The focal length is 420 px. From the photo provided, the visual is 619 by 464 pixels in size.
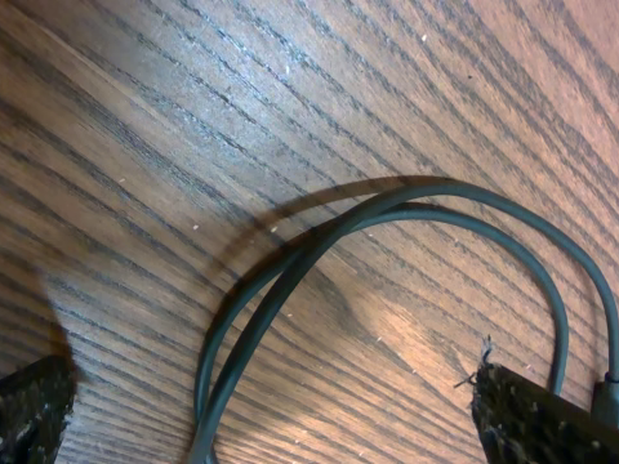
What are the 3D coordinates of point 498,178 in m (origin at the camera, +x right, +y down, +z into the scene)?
(0.057, -0.016, 0.131)

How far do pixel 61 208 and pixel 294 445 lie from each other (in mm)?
101

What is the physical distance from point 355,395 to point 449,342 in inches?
1.51

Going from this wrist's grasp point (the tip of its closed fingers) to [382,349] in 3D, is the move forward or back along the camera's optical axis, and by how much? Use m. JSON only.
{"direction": "forward", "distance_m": 0.040}

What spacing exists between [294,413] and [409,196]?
0.073 metres

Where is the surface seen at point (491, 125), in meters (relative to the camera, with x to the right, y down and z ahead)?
(0.051, -0.030, 0.122)

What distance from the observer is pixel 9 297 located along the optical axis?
81 millimetres

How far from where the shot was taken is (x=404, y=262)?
126mm

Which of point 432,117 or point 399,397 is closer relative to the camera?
point 432,117

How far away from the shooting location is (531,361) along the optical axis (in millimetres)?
176

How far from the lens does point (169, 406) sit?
107 mm

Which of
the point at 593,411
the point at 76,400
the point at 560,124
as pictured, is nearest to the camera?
the point at 76,400

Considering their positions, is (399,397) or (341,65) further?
(399,397)

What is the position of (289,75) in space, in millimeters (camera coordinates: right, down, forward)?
(-4, -34, 91)

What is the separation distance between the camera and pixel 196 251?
0.314 feet

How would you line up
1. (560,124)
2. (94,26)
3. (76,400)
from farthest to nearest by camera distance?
(560,124)
(76,400)
(94,26)

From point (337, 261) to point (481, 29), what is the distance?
0.229 ft

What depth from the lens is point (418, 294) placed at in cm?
13.4

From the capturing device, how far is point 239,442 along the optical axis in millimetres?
122

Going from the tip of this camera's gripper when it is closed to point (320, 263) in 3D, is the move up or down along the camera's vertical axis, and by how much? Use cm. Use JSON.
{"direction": "up", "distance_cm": 2.6}

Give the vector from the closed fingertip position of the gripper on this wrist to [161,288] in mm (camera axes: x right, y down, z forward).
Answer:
(-26, -21, 0)

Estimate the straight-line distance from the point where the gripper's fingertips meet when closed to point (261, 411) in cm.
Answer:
3.3

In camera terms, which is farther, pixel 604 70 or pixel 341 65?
pixel 604 70

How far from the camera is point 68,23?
0.070m

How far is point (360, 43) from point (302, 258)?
0.173 ft

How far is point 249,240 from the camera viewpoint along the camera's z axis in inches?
3.97
